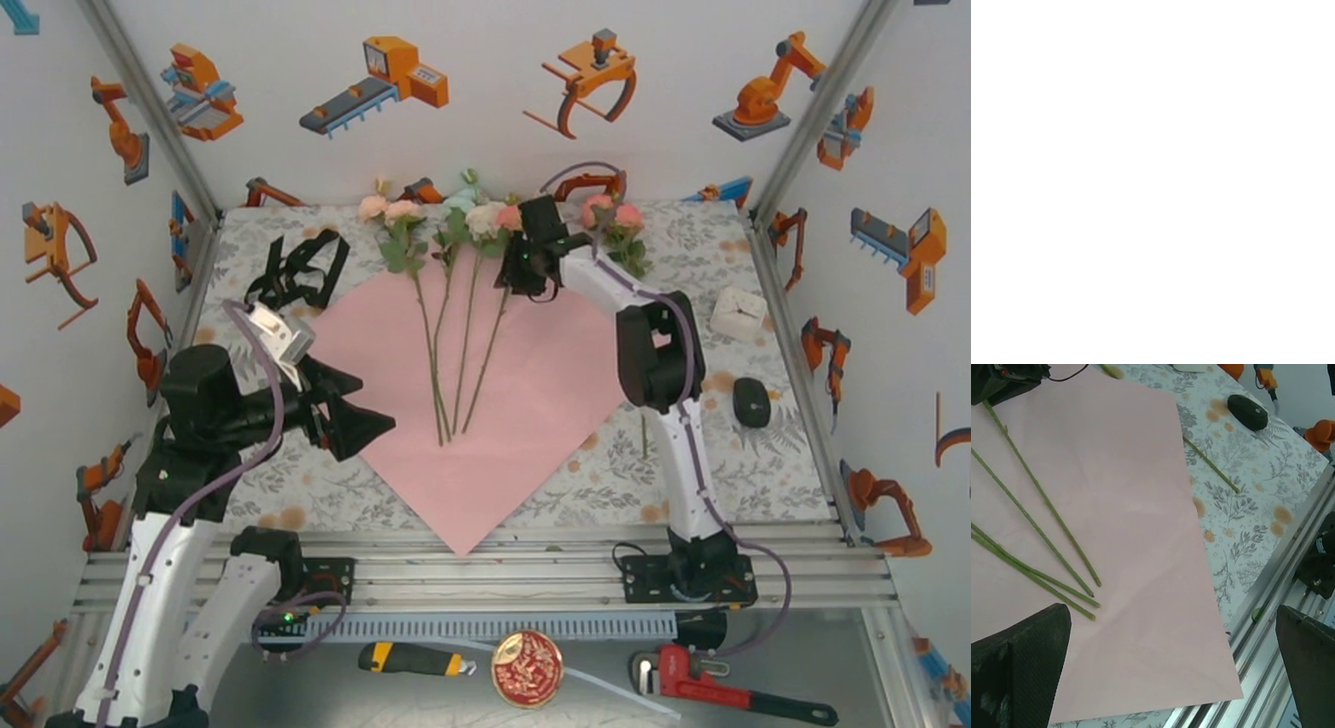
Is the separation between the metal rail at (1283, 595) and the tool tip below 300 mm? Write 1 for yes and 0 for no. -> 0
